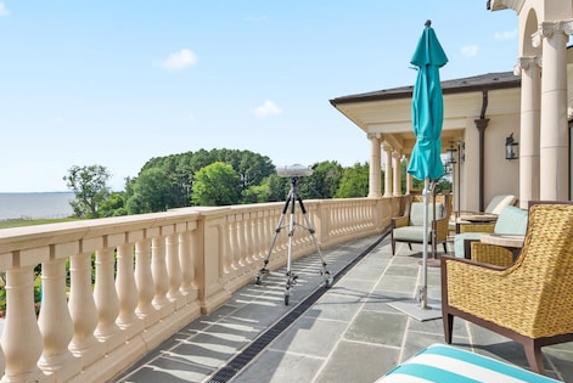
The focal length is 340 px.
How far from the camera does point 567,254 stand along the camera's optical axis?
1.96m

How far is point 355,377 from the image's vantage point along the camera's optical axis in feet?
7.35

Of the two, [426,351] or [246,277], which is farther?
[246,277]

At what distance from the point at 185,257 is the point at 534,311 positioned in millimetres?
2709

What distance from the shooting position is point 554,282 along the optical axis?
2.02 m

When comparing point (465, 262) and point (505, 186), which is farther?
point (505, 186)

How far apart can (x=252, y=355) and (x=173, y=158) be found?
73145mm

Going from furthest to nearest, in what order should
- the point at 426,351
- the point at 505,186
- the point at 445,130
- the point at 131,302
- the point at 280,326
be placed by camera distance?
the point at 445,130 → the point at 505,186 → the point at 280,326 → the point at 131,302 → the point at 426,351

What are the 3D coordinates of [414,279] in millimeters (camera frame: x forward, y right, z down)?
(4705, 1737, 1186)

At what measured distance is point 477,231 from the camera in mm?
5441

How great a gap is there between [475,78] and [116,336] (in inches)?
495

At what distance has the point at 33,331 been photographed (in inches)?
69.6

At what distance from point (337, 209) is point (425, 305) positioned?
4.28 m

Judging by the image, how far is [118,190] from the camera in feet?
202

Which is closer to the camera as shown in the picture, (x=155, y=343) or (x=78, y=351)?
(x=78, y=351)

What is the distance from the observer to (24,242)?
168 centimetres

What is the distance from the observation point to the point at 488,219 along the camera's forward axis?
19.6 ft

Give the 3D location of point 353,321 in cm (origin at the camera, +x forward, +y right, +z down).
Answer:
(321, 61, 120)

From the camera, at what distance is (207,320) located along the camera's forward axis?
326cm

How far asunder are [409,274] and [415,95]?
2.64m

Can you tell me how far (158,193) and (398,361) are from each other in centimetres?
5812

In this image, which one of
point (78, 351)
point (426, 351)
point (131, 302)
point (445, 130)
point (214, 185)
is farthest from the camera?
point (214, 185)

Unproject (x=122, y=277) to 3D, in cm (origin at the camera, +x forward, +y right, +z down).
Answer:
(250, -119, 62)
